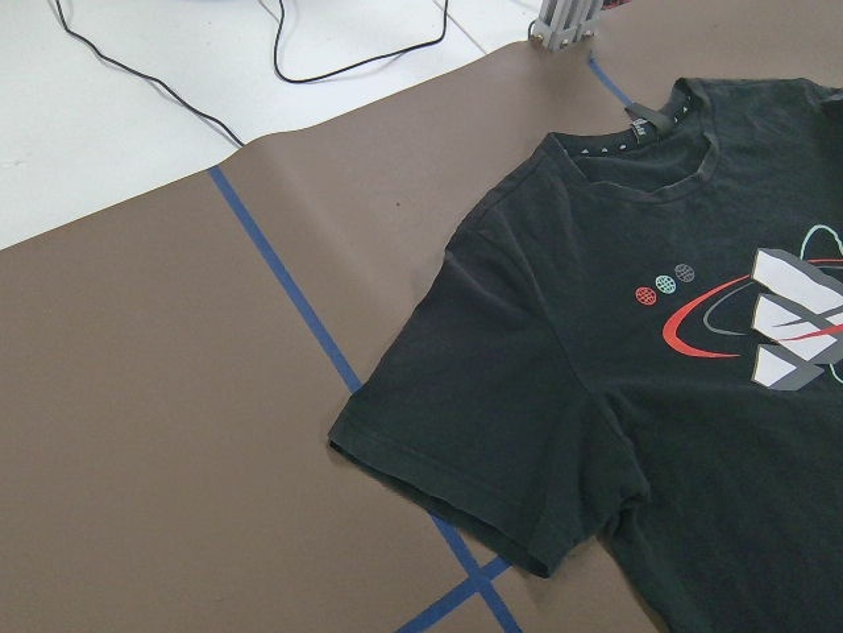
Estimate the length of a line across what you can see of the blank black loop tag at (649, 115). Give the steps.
Physical size ~ 4.9 cm
Edge pixels: (633, 103), (670, 131)
Apparent size = sqrt((670 - 633)**2 + (131 - 103)**2) = 46 px
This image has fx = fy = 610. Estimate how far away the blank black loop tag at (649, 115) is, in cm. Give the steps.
Depth = focal length * physical size / apparent size = 610 * 4.9 / 46 = 65.0 cm
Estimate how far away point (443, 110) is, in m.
0.60
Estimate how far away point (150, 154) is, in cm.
67.3
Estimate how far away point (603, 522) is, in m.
0.42
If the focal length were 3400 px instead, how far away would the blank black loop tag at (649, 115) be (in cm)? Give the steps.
Depth = focal length * physical size / apparent size = 3400 * 4.9 / 46 = 362.2 cm
